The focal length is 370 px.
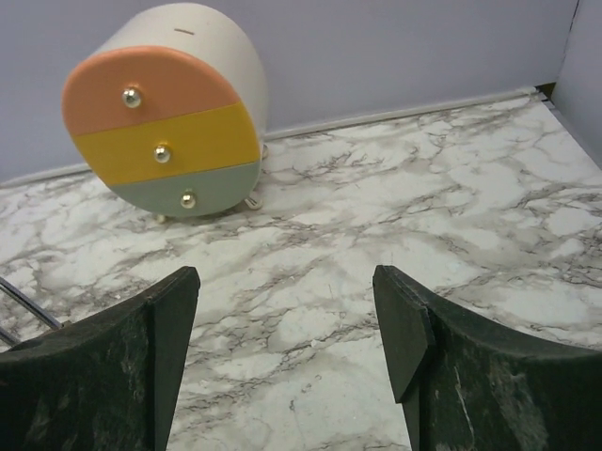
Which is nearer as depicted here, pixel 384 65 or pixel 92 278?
pixel 92 278

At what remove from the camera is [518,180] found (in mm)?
483

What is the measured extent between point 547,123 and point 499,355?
61.9 cm

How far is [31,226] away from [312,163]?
0.51 m

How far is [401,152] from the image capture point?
572mm

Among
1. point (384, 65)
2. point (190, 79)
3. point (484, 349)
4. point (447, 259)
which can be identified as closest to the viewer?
point (484, 349)

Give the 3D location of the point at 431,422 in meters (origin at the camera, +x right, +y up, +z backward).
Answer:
(0.031, -0.047, -0.089)

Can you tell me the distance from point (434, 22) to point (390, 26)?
0.07 m

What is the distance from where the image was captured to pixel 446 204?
1.584ft

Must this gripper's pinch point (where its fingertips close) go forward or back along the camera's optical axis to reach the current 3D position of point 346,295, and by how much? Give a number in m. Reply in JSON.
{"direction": "forward", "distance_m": 0.272}

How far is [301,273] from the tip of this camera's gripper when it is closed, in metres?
0.31

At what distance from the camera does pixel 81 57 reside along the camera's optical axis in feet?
1.98

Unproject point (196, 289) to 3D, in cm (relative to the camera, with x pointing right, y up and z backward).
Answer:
(-4.2, -2.5, -14.5)

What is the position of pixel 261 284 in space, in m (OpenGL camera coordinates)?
(-0.052, -0.070, -0.458)

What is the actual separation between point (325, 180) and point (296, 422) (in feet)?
1.11

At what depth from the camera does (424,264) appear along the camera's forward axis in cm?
42.7

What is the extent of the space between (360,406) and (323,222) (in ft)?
0.79

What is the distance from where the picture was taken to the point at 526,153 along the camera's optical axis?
51.5cm

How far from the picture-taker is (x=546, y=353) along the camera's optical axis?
0.193ft

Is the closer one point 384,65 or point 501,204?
point 501,204

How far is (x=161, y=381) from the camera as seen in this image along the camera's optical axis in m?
0.11

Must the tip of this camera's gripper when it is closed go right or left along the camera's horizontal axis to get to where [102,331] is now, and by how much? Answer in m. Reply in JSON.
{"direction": "left", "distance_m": 0.038}

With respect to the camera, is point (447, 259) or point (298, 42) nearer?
point (447, 259)

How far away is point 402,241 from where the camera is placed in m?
0.46

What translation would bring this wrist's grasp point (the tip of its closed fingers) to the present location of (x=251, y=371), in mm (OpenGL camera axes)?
(-46, -132, -234)

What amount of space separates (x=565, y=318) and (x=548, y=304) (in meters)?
0.02

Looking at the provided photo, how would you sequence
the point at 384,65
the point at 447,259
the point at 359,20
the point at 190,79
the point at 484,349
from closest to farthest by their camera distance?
the point at 484,349 → the point at 190,79 → the point at 447,259 → the point at 359,20 → the point at 384,65
